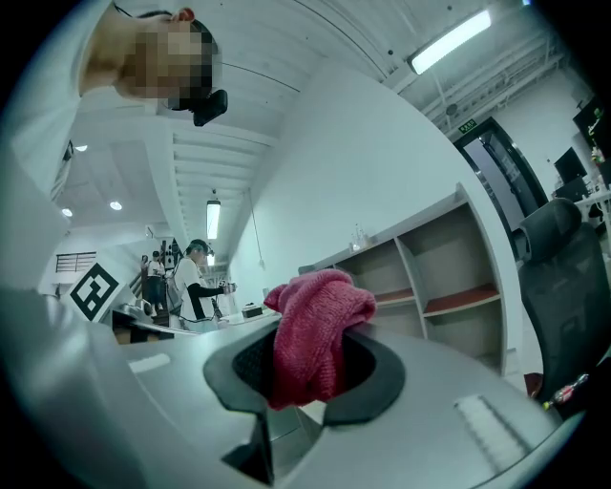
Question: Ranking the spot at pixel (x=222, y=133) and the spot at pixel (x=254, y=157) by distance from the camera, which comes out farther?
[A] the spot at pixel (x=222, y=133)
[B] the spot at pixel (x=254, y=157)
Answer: B

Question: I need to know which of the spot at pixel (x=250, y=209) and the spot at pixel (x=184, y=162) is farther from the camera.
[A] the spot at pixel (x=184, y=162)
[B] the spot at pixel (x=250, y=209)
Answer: B

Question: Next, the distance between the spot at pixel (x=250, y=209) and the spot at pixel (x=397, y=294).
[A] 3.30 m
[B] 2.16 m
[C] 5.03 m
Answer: B

